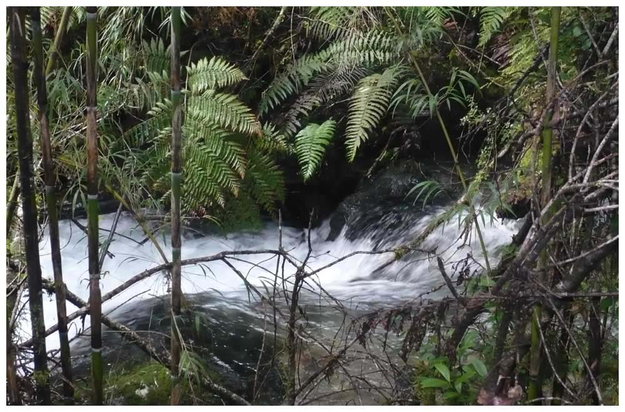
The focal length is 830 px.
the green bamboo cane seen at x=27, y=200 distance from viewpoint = 309 cm
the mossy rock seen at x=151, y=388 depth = 369 cm
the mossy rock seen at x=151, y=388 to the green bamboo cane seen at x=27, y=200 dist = 109 cm
